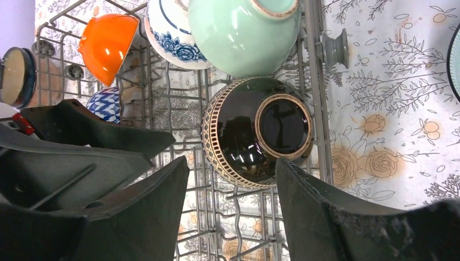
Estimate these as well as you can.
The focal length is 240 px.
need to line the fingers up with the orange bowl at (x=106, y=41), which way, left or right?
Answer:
left
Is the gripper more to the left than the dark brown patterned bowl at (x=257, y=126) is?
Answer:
yes
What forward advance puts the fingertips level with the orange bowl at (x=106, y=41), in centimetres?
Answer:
about 22.4 cm
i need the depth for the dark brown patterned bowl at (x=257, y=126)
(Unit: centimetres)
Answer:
about 18.6 cm
